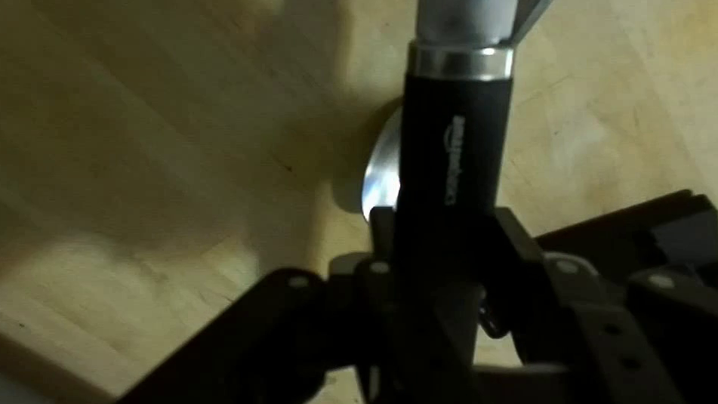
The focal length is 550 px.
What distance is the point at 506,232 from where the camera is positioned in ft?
0.491

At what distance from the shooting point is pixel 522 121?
22.8cm

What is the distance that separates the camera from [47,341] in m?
0.314

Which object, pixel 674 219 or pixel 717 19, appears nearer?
pixel 717 19

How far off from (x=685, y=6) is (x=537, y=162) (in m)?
0.077

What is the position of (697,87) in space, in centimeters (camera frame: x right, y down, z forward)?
(13.1, -4.4, 21.9)

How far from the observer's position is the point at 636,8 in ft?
0.653

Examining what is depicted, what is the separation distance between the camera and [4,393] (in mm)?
329

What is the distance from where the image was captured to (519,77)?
215 millimetres

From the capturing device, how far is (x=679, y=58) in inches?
8.31

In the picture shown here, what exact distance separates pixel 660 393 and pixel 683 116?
17.9 centimetres

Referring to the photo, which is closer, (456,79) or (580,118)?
(456,79)

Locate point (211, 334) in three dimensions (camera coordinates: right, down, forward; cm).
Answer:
(-2.7, 2.4, 10.2)

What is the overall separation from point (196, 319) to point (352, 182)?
4.99 inches

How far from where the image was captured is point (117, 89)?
8.57 inches

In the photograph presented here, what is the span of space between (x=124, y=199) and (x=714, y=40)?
25.0 centimetres

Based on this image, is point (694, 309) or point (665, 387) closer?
point (665, 387)

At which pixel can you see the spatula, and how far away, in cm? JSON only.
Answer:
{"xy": [457, 101], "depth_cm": 13.5}
